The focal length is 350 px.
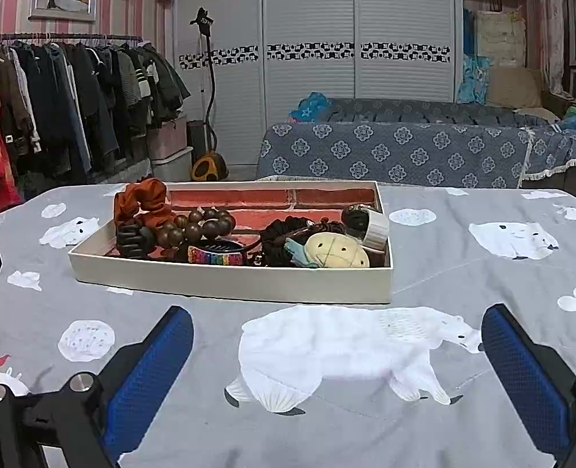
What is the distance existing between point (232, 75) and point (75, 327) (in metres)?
3.570

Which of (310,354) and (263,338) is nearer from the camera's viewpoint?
(310,354)

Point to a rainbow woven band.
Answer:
(216,256)

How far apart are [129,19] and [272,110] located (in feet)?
5.713

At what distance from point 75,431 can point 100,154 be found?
215.1cm

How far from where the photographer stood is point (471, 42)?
2.848 meters

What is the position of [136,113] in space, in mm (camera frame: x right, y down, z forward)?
(-1057, -797, 2165)

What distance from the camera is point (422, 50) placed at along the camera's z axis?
293.2 cm

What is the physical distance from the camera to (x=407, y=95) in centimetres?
316.0

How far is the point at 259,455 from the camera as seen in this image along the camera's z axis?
164 mm

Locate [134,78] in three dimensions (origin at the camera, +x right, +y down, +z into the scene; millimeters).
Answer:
(-1060, -1007, 2045)

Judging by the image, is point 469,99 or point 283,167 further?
point 469,99

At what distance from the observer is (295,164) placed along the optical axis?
5.185 feet

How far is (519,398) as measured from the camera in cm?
7.2

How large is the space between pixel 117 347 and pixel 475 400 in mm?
259

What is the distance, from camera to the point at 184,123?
3.134m

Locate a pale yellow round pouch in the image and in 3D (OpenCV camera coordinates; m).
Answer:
(337, 250), at (0.041, 0.014, 0.296)

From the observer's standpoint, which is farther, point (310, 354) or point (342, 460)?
point (310, 354)

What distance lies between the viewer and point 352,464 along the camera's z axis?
152mm

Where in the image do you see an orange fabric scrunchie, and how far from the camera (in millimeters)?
[140,199], 400 millimeters
